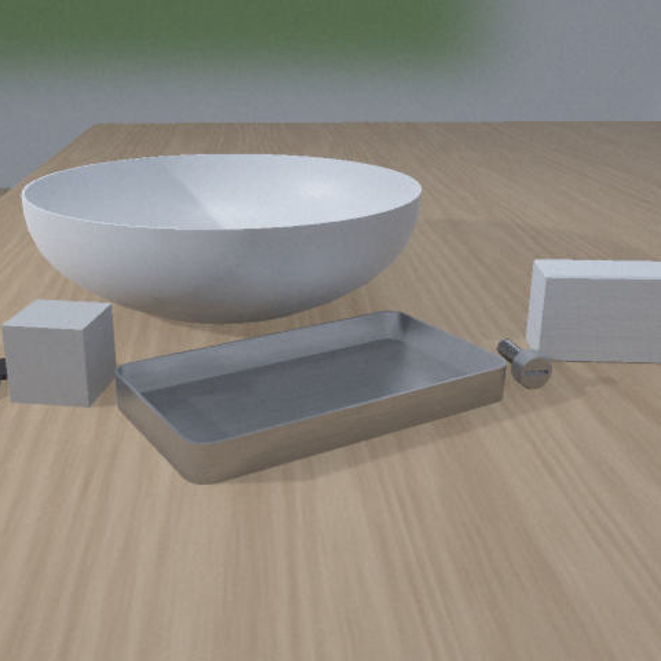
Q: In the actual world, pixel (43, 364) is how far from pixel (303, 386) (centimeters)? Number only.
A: 13.0
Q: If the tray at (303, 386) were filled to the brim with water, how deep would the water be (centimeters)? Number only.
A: 1.7
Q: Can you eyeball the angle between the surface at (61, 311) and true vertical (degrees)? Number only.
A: 90
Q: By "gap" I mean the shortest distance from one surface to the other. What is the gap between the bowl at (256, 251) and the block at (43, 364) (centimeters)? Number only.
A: 3.0
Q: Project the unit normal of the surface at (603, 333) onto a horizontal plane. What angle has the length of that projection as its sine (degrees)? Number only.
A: 90
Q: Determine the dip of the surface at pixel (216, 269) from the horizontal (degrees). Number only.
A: 74
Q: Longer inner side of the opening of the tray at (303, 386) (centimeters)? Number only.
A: 17.3
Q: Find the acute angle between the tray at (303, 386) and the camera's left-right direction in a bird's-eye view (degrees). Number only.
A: 33
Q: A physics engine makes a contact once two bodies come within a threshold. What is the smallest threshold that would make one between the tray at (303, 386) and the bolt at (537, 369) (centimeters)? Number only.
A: 0.9
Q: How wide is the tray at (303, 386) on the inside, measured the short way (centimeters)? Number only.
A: 9.7
